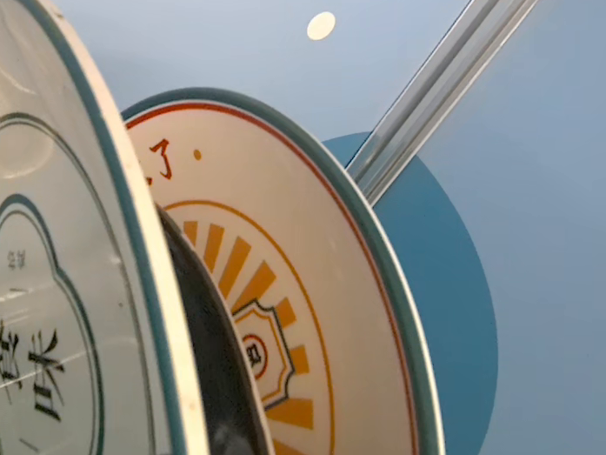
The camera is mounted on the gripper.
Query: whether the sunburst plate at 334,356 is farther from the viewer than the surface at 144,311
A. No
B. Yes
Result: B
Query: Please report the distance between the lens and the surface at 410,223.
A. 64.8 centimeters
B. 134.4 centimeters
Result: A
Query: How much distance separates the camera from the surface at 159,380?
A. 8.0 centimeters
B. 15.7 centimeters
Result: A
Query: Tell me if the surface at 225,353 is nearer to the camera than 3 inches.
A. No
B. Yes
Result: A
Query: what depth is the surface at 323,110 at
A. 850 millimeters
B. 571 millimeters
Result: B
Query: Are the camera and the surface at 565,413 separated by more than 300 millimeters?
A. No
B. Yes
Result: B
